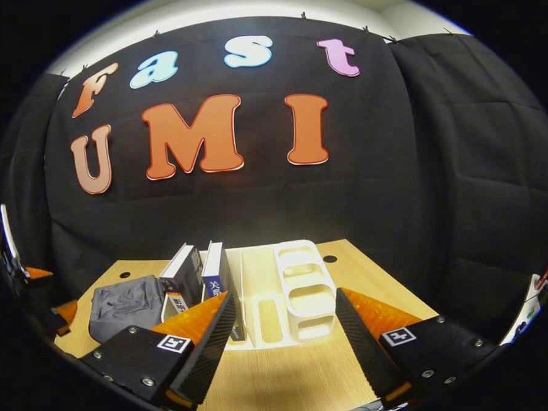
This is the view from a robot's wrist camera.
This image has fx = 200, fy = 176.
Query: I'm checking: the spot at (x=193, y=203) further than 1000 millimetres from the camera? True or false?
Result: false
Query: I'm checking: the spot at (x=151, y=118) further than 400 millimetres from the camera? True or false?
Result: true
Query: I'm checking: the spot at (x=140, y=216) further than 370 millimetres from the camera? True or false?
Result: true
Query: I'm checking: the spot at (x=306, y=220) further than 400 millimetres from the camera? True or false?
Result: true
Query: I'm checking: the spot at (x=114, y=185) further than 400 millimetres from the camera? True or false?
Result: true
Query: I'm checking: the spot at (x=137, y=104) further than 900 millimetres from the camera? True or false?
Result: false
